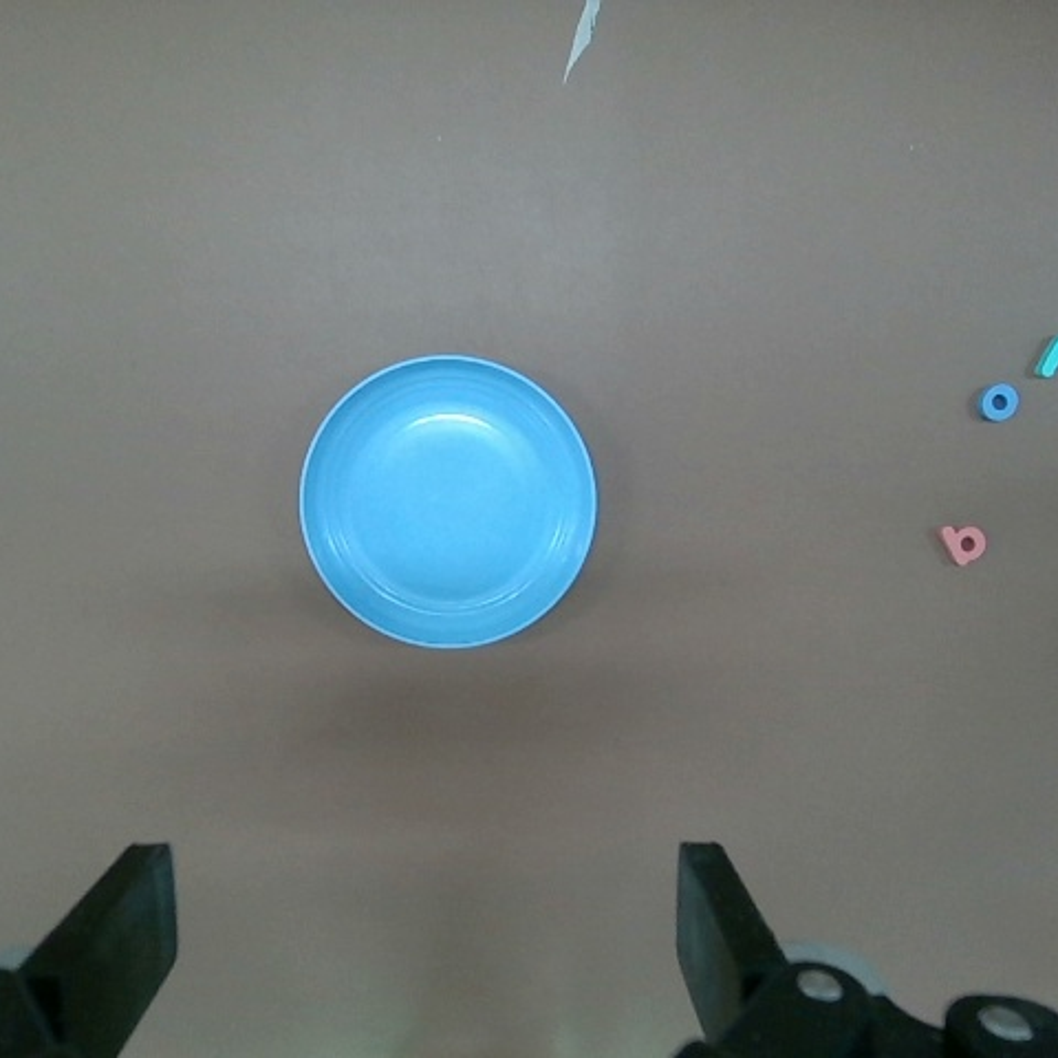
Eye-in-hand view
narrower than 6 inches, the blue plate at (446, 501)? No.
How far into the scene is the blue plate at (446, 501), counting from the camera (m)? 0.588
